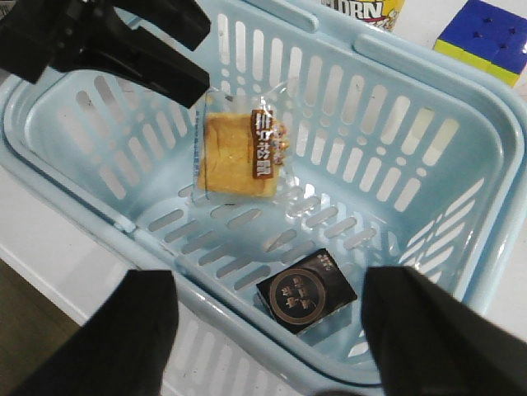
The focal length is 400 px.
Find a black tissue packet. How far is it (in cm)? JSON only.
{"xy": [311, 289], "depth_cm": 35.7}
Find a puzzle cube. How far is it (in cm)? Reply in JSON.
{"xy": [486, 36], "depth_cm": 43.0}
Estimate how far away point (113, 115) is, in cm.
34.8
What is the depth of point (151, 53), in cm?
24.3
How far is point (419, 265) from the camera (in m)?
0.302
